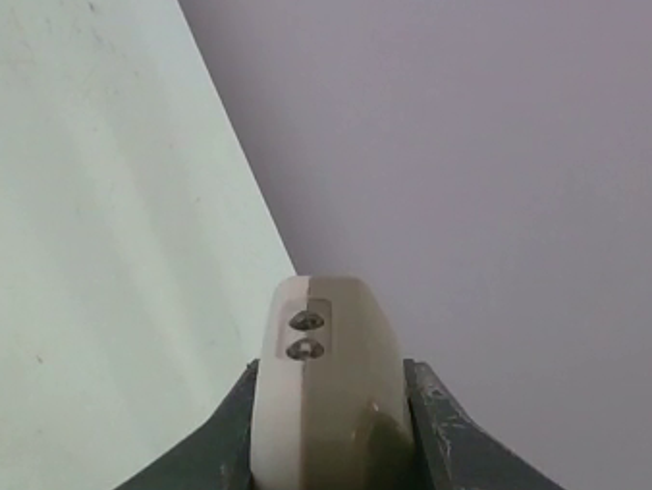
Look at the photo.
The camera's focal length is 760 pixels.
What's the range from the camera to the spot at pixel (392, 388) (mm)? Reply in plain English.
The spot at pixel (392, 388) appears at a camera distance of 109 millimeters.
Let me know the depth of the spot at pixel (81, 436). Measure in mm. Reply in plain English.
The z-distance from the camera to the spot at pixel (81, 436) is 420 millimeters.
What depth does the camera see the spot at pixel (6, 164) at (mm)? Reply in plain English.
The spot at pixel (6, 164) has a depth from the camera of 454 millimeters.
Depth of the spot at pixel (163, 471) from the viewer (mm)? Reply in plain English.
Seen from the camera, the spot at pixel (163, 471) lies at a depth of 89 millimeters.
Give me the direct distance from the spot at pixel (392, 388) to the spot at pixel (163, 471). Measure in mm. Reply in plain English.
From the spot at pixel (392, 388) to the spot at pixel (163, 471) it is 35 millimeters.
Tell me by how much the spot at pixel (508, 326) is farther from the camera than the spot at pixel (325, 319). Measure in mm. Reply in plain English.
The spot at pixel (508, 326) is more remote from the camera than the spot at pixel (325, 319) by 661 millimeters.
